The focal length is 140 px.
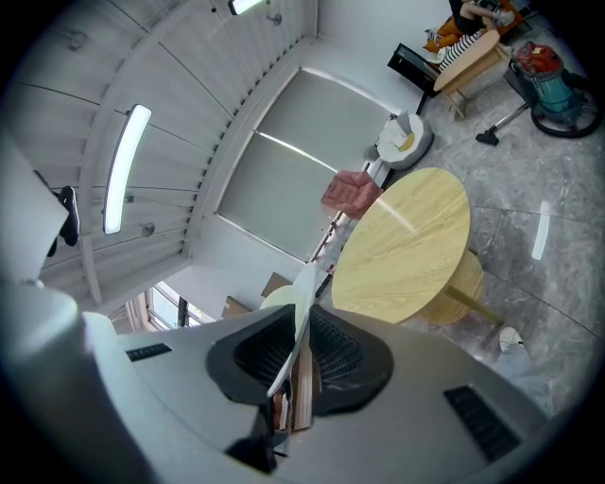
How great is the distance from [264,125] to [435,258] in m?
3.014

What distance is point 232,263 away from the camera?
2.578 m

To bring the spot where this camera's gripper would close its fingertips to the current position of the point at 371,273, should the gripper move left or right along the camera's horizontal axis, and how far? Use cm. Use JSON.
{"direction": "right", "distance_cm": 20.8}

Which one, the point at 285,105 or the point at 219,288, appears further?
the point at 219,288

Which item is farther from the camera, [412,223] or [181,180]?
[181,180]

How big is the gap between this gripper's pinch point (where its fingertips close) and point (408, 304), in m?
0.247

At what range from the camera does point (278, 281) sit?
8.375 ft

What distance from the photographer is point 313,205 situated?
94.66 inches

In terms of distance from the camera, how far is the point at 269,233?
8.370 feet

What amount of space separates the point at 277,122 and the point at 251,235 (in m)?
2.132

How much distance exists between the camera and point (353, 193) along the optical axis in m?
2.046

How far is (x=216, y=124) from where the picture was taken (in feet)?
5.551

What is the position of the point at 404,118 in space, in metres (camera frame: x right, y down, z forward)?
(1.483, -1.740, 1.464)

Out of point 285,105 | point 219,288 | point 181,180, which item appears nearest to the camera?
point 181,180

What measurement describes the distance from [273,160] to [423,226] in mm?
2554

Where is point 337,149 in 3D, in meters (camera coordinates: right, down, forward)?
(0.608, -1.510, 2.205)

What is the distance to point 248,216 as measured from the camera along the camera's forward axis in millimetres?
2521

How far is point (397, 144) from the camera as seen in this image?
66.21 inches

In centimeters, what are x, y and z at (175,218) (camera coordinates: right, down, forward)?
(-213.3, -31.6, 193.4)

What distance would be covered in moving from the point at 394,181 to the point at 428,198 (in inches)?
81.68

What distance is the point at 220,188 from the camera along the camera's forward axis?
2.336 metres

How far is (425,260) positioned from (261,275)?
2649mm

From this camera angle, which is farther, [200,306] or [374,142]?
[200,306]

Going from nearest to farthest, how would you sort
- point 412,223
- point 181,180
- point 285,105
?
point 412,223
point 181,180
point 285,105

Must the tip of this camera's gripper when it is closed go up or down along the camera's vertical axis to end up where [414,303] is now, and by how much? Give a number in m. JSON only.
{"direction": "down", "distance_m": 0.068}

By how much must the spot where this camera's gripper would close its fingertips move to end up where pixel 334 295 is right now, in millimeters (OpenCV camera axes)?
(130, 172, 423)

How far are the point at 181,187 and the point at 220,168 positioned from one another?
0.722 m
